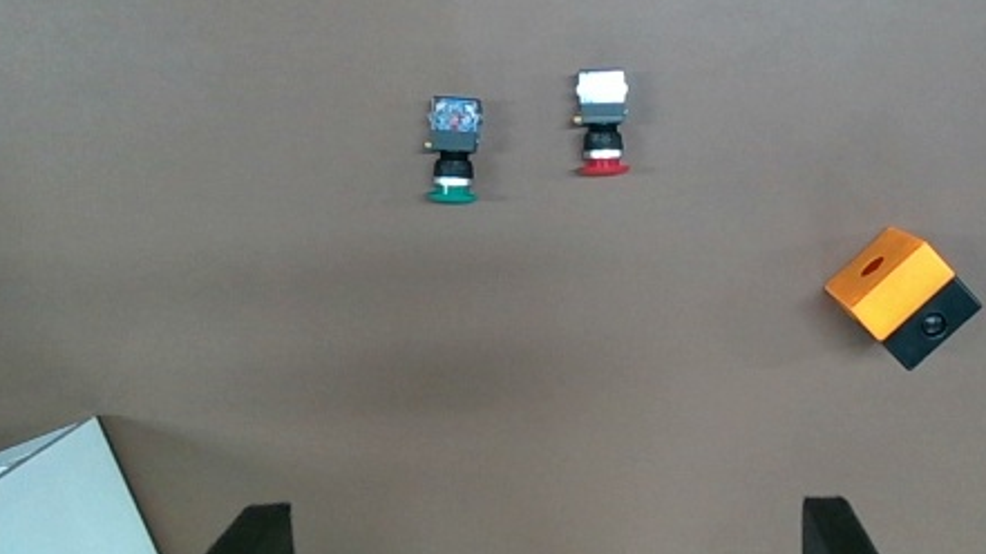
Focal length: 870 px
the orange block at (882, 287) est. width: 0.072 metres
